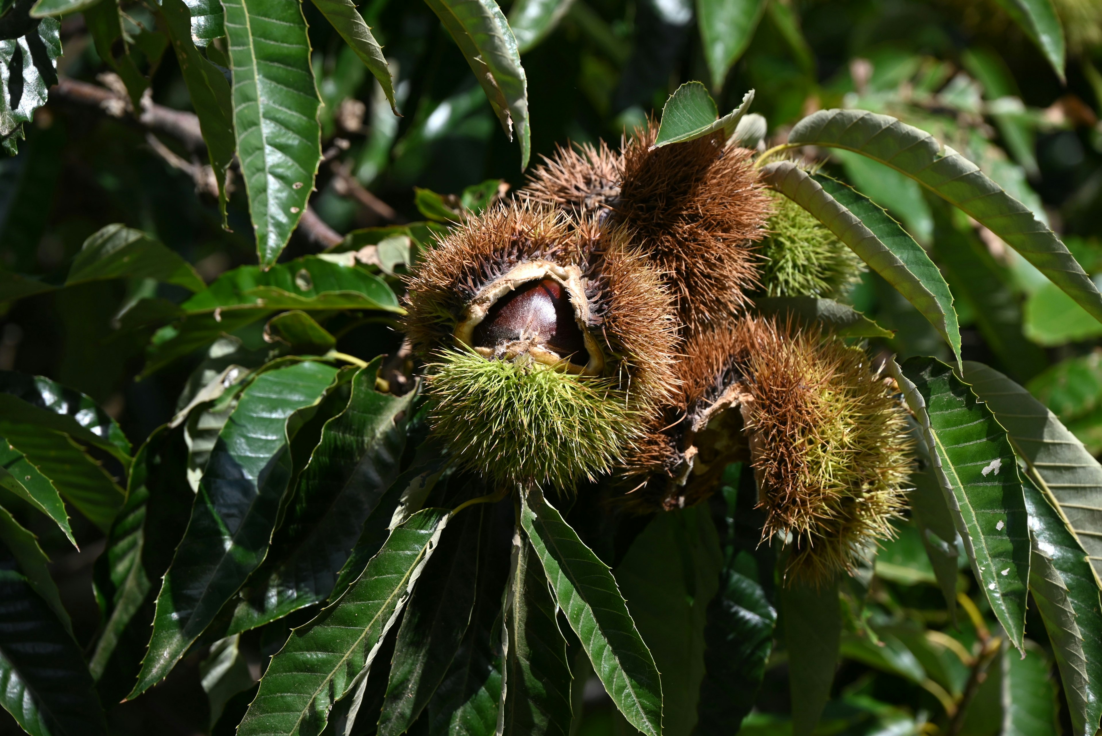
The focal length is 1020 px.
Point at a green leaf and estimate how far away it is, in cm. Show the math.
Position in the image: (229, 512)
Edge pixels: (137, 694), (309, 360)
Apparent size = √((309 - 137)² + (694 - 360)²) = 376 px
Real size ≈ 9.8 cm
Distance from the camera = focal length · real size / apparent size = 1020 · 9.8 / 376 = 26.6 cm
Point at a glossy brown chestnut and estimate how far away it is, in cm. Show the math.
Position in the image: (535, 321)
Edge pixels: (486, 314), (581, 329)
Apparent size = √((581 - 486)² + (329 - 314)²) = 96 px
Real size ≈ 2.3 cm
Distance from the camera = focal length · real size / apparent size = 1020 · 2.3 / 96 = 24.4 cm
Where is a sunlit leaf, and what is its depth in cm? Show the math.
Position in the image: (974, 484)
Edge pixels: (928, 358), (1023, 645)
Apparent size = √((1023 - 928)² + (645 - 358)²) = 302 px
Real size ≈ 7.1 cm
Distance from the camera = focal length · real size / apparent size = 1020 · 7.1 / 302 = 24.0 cm
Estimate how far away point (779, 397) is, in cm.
24.7
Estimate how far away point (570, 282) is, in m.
0.240
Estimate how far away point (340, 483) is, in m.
0.267
